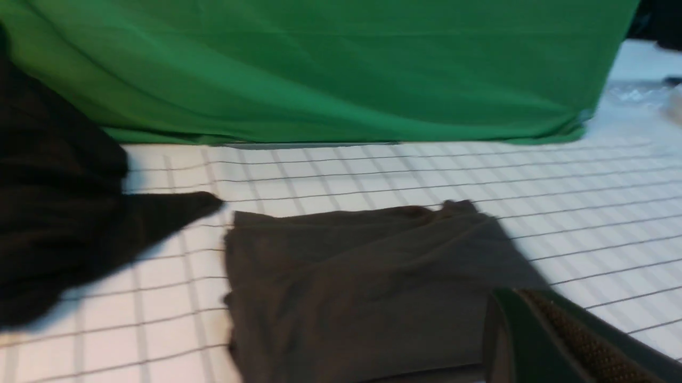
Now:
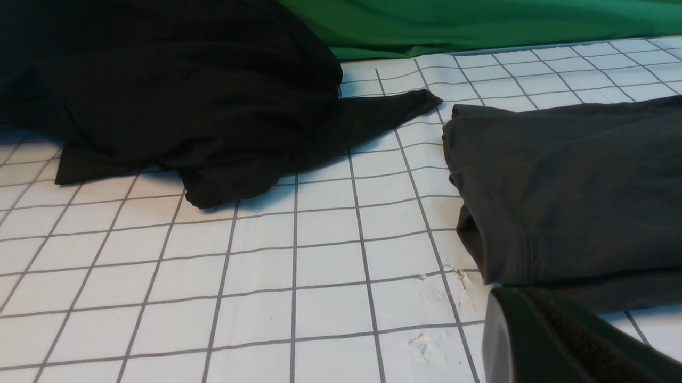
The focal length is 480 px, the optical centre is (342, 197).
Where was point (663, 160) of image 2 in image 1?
[372, 287]
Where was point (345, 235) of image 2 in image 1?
[125, 358]
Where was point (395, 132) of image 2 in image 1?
[179, 235]
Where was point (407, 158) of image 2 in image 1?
[188, 267]
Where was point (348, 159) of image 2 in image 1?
[132, 267]
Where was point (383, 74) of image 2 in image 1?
[173, 164]
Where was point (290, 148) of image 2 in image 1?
[72, 267]
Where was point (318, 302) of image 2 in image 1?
out of view
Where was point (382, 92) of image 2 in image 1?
[170, 186]
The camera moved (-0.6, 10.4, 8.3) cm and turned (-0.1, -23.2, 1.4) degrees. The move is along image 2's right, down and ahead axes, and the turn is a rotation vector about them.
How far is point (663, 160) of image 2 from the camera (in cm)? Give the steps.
Match in image 1: (372, 287)
Lens distortion: small
With the camera's turn undone = (372, 287) rotated by (0.1, 23.2, -1.4) degrees = (587, 293)
Shift in y = 293 − 160 = 133 px
Pixels from centre = 293 − 197 = 96 px
Depth = (focal length × move down − pixels from centre × move ahead) / shift = (480 × 10.4 − 96 × 8.3) / 133 = (4992 − 796.8) / 133 = 4195.2 / 133 = 31.5 cm
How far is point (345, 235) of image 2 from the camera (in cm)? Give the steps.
Match in image 1: (125, 358)
Lens distortion: small
With the camera's turn undone = (125, 358) rotated by (0.1, 23.2, -1.4) degrees = (336, 346)
Shift in y = 346 − 235 = 111 px
Pixels from centre = 346 − 197 = 149 px
Depth = (focal length × move down − pixels from centre × move ahead) / shift = (480 × 10.4 − 149 × 8.3) / 111 = (4992 − 1236.7) / 111 = 3755.3 / 111 = 33.8 cm
